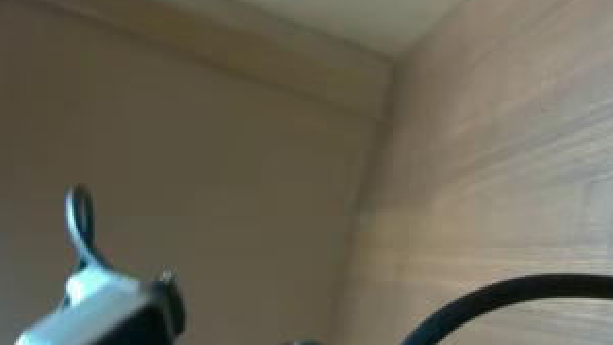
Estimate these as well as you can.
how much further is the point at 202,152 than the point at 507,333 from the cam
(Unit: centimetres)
around 50.7 centimetres
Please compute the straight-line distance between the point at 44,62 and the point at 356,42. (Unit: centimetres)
around 47.5 centimetres
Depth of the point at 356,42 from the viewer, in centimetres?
around 109.4 centimetres
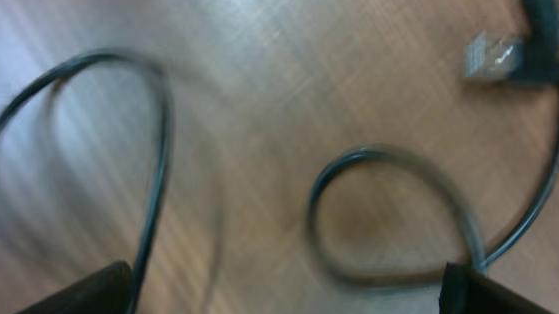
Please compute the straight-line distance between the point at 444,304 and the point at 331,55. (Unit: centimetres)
around 8.9 centimetres
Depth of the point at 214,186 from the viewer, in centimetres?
around 12.1 centimetres
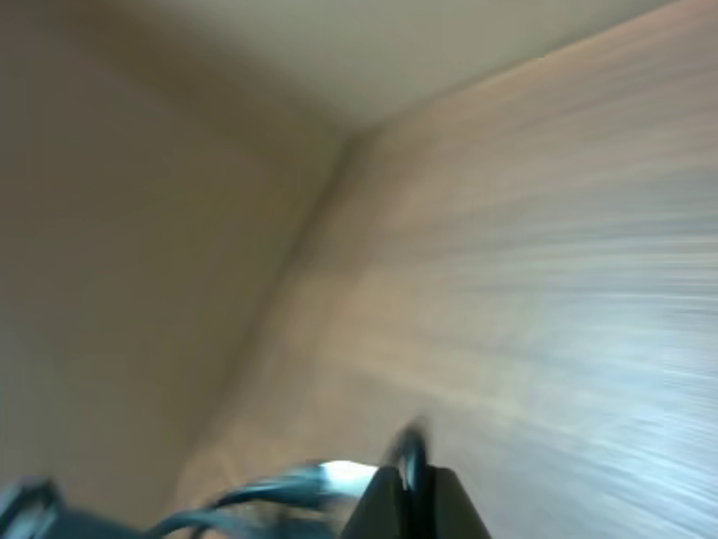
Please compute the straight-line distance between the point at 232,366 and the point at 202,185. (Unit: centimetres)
around 28.9 centimetres
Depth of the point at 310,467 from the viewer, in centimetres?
around 62.6 centimetres
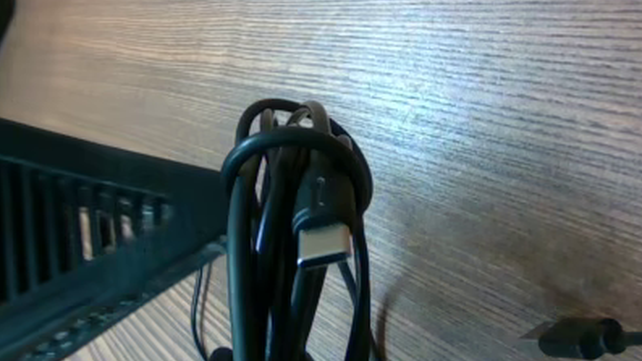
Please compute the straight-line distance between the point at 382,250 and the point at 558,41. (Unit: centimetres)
around 10.3 centimetres
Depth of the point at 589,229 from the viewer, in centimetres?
around 17.5 centimetres
